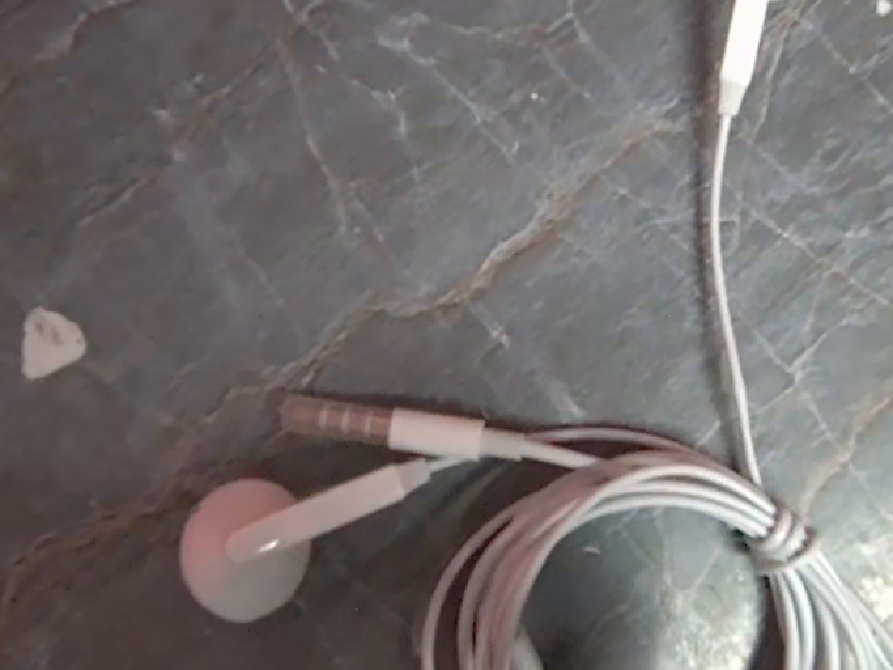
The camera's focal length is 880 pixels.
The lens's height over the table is 125 millimetres.
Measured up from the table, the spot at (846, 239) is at 0 millimetres.
